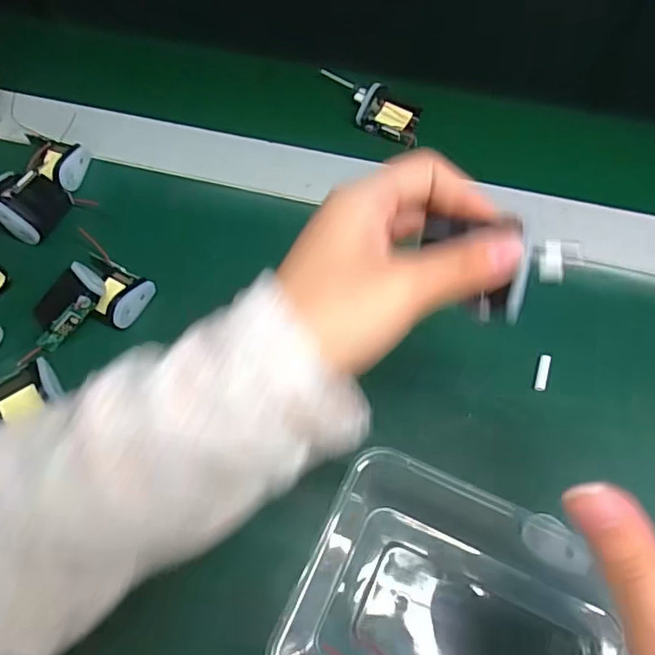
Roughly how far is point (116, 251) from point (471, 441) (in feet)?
0.953

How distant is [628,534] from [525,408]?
0.183m

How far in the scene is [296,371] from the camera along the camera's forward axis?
178 mm

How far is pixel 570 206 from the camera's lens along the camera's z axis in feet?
1.307

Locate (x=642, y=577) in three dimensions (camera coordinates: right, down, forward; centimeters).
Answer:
(8.5, 6.7, 15.1)

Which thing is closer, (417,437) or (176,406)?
(176,406)

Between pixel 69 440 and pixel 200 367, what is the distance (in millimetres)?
49

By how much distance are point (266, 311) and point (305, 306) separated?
0.013 meters

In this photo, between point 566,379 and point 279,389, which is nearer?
point 279,389

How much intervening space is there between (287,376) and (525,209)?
0.288 m

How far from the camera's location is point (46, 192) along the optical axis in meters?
0.395

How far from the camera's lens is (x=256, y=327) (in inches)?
7.10

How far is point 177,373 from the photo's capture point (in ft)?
0.590

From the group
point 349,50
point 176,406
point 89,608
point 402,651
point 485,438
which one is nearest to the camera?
point 176,406

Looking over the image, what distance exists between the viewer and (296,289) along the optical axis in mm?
182

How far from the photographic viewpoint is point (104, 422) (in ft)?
0.595

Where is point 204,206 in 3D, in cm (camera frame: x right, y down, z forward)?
(-9.6, -9.4, 43.6)

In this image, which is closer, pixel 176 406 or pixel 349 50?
pixel 176 406

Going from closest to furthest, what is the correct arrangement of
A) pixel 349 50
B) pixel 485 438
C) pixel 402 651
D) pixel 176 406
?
pixel 176 406
pixel 402 651
pixel 485 438
pixel 349 50

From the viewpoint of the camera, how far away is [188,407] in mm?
177

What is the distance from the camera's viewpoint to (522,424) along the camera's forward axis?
327 mm

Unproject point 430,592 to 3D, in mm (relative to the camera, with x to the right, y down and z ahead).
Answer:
(53, 137, 289)

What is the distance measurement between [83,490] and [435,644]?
196mm
